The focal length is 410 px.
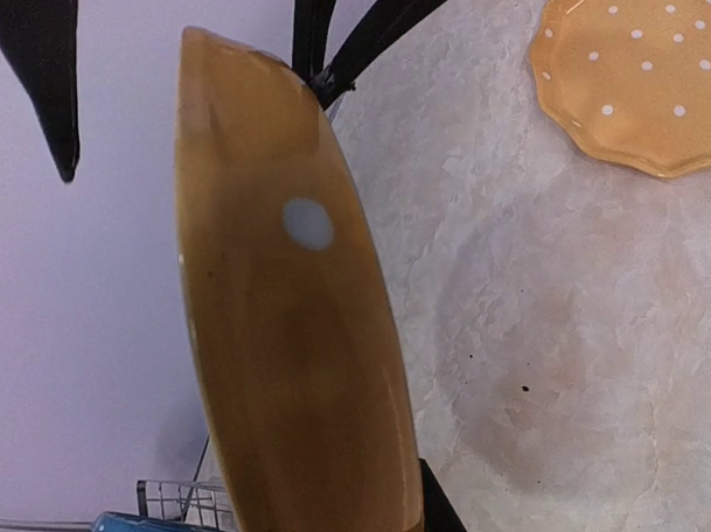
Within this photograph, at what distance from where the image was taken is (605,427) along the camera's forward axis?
0.197 meters

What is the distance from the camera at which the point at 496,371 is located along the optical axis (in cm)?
26.1

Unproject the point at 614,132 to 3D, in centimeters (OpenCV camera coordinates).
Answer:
(16.4, -8.5, 21.7)

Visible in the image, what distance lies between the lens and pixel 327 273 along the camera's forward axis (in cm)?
6.9

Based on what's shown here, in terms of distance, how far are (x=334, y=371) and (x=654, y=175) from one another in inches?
9.53

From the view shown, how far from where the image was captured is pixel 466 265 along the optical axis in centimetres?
29.8

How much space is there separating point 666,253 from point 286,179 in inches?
8.87

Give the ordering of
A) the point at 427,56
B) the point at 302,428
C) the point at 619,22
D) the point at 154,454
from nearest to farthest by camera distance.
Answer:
1. the point at 302,428
2. the point at 619,22
3. the point at 427,56
4. the point at 154,454

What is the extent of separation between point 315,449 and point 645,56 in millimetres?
296

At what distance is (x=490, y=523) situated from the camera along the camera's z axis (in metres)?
0.233

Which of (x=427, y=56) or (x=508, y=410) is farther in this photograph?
(x=427, y=56)

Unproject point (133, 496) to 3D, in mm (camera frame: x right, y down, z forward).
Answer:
(-377, 389, 554)

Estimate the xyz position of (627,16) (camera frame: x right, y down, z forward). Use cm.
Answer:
(19.4, -17.9, 21.2)

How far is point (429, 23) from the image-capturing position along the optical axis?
382 millimetres

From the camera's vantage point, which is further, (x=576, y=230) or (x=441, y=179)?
(x=441, y=179)

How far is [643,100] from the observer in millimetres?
202

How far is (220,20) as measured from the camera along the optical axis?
0.384 meters

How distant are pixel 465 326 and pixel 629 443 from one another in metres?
0.142

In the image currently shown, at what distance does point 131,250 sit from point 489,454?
0.419m

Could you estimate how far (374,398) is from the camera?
0.218 ft

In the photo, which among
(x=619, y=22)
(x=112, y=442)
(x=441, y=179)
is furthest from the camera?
(x=112, y=442)

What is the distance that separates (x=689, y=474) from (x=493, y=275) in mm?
186

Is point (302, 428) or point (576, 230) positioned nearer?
point (302, 428)
